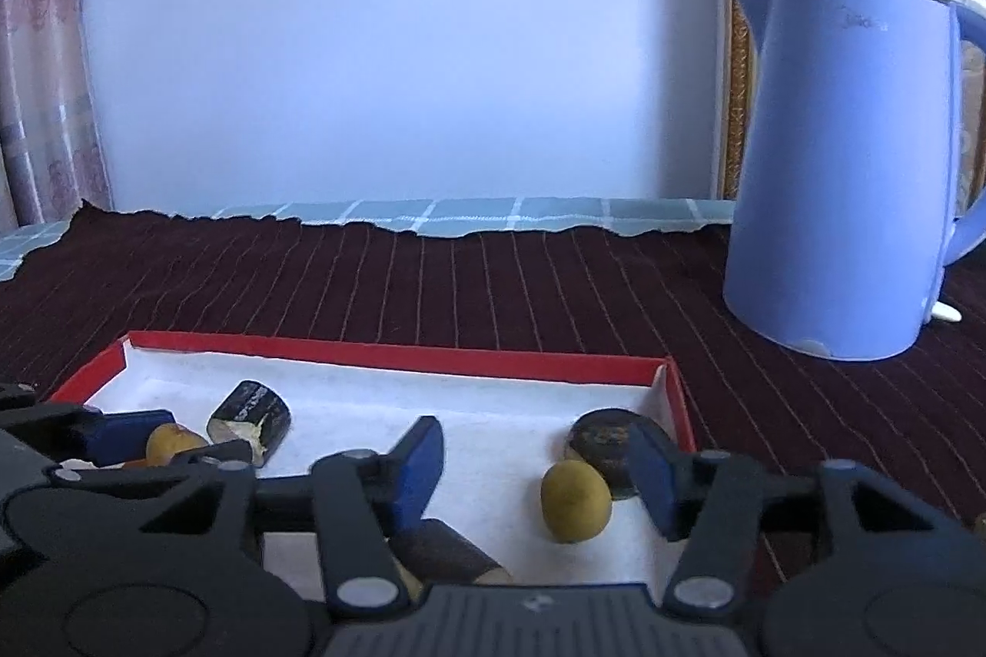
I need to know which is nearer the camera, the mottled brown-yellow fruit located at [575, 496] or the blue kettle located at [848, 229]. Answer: mottled brown-yellow fruit
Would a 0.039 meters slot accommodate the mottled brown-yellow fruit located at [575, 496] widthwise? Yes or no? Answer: yes
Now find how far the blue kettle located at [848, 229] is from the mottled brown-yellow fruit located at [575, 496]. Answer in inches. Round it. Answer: 9
